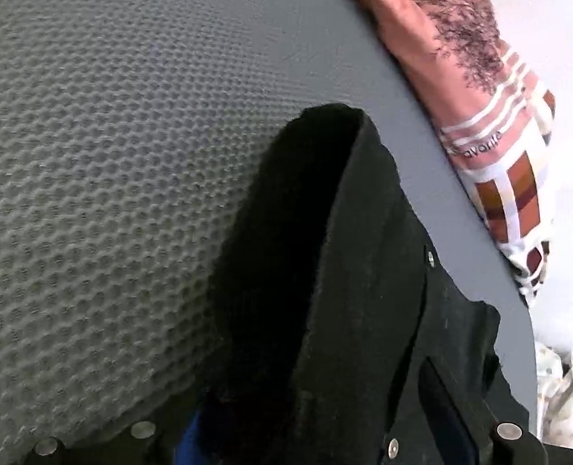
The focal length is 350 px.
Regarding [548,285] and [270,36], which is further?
[548,285]

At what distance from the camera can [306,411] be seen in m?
0.097

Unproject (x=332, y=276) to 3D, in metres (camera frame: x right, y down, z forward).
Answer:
(0.015, 0.014, 0.116)

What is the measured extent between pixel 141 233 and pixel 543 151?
23.48 inches

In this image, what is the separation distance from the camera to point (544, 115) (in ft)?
1.567

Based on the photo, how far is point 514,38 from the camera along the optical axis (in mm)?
460

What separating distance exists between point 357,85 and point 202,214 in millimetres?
232

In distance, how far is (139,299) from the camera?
113 mm

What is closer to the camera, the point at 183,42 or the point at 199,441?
the point at 199,441

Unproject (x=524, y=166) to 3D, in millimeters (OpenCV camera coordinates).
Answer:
(359, -110, 450)

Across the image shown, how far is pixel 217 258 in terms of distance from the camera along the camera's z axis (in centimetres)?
14.3

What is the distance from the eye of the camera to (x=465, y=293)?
1.193 feet

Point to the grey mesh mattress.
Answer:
(66, 136)

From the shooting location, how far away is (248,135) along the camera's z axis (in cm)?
18.0

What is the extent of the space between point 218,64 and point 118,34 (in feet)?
0.199

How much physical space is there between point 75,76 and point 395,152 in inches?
11.04

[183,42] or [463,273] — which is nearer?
[183,42]

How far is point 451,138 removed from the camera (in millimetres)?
454
